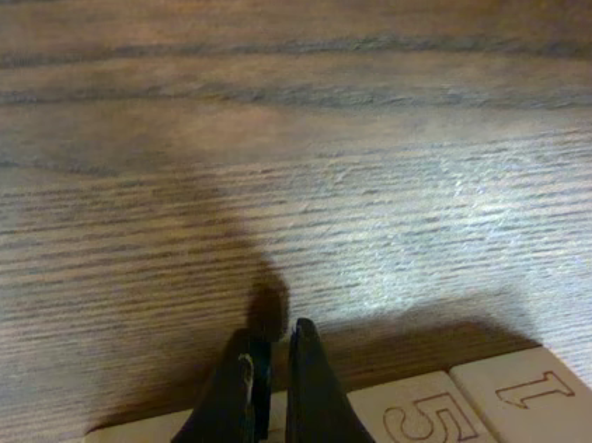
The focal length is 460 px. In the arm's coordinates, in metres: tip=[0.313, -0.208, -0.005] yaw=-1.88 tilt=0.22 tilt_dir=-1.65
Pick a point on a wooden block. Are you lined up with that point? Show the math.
Wooden block: pixel (536, 405)
Going straight down, the gripper lands at: (252, 334)
Error right in the picture ≈ 0.066 m
Error up in the picture ≈ -0.020 m
Picture right, in the arm's axes = (cos(yaw), sin(yaw)) = (cos(-1.88), sin(-1.88)) = (-0.304, -0.953)
Picture up, in the arm's axes = (-sin(yaw), cos(yaw)) = (0.953, -0.304)
Move = error right × picture right + error up × picture up = 0.066 × (-0.304, -0.953) + (-0.020) × (0.953, -0.304) = (-0.039, -0.057) m
Target = tip + move = (0.313, -0.208) + (-0.039, -0.057) = (0.274, -0.265) m
Distance to move = √((-0.039)² + (-0.057)²) = 0.069 m
Lined up (within 0.02 m)? 0.069 ≥ 0.02, so no
